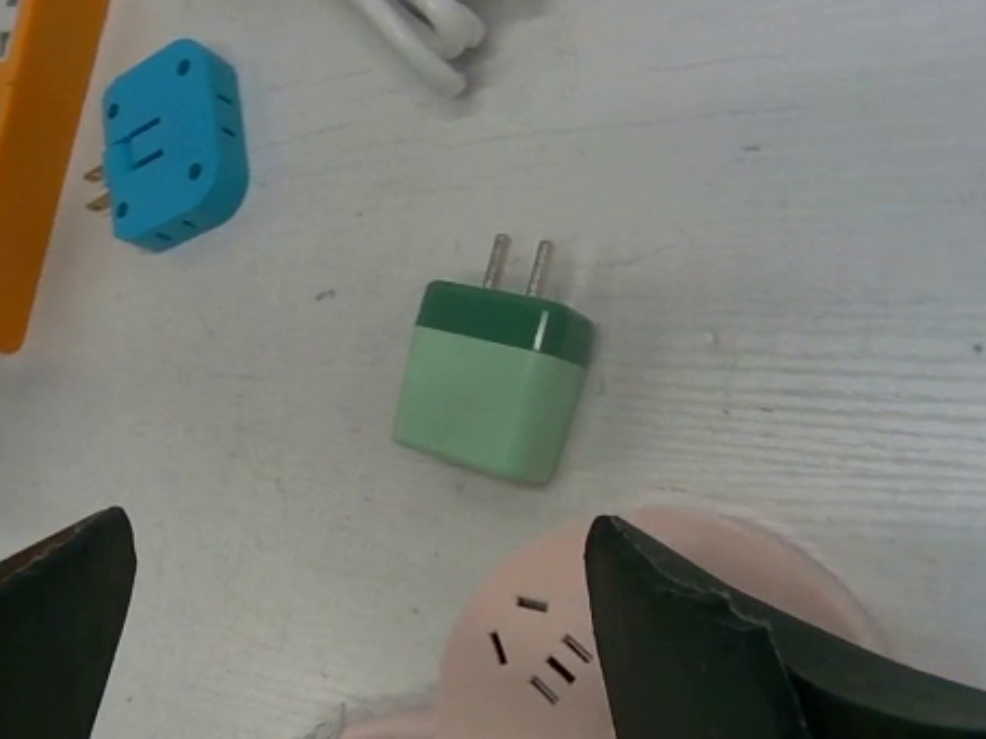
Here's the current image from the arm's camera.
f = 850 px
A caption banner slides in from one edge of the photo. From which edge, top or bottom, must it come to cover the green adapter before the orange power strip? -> Bottom.
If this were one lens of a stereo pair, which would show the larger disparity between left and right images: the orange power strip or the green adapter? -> The green adapter.
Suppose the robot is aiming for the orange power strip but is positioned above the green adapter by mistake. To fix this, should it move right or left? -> Left.
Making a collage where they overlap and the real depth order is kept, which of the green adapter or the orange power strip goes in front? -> The green adapter.
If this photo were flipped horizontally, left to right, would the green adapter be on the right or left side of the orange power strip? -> Left.
